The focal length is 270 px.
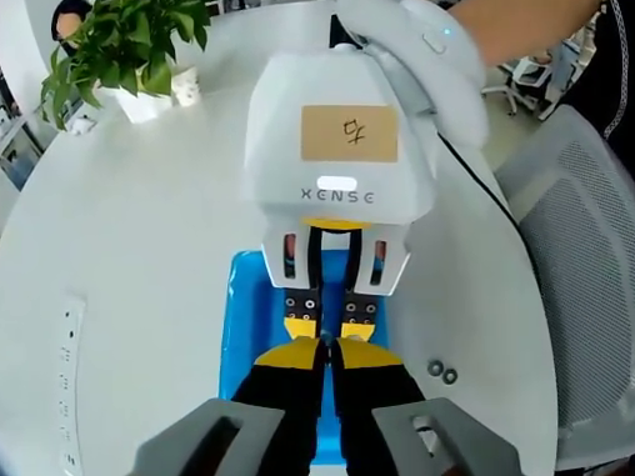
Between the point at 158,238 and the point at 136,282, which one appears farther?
the point at 158,238

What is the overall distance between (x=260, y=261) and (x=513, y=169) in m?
0.36

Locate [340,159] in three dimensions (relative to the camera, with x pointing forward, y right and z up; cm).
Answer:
(6.5, 0.6, 2.0)

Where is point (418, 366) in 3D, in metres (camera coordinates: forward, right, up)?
(0.206, 0.089, -0.118)

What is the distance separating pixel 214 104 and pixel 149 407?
502mm

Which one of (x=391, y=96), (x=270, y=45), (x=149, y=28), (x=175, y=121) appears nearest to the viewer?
(x=391, y=96)

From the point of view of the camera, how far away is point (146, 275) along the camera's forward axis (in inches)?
10.38

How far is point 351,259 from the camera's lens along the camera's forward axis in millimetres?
154

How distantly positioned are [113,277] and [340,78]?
1.143 feet

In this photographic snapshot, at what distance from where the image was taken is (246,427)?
0.05 metres

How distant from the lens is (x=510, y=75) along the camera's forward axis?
138.9 cm

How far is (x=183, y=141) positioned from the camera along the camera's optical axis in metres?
0.38

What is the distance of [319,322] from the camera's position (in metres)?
0.16

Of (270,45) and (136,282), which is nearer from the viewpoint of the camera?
(136,282)

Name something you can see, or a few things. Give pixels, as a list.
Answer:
- grey mesh chair [603, 270]

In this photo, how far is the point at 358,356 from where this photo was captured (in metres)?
0.09

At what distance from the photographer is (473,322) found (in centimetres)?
22.0

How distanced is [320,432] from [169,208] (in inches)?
12.32
